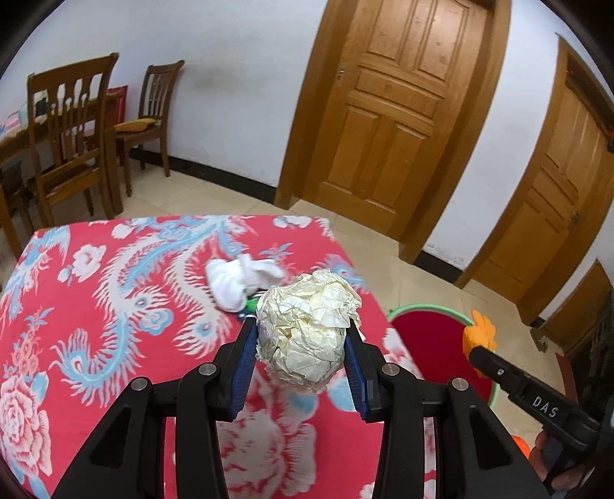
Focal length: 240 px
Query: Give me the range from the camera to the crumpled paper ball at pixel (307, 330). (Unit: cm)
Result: ~9.4 cm.
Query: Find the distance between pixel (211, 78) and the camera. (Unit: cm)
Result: ~111.9 cm.
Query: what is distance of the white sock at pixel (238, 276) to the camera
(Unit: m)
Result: ~0.235 m.
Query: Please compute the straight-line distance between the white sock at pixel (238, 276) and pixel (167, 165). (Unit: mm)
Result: ~1761 mm.
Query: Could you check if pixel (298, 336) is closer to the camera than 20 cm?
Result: Yep.
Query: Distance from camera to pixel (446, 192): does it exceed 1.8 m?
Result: Nope.
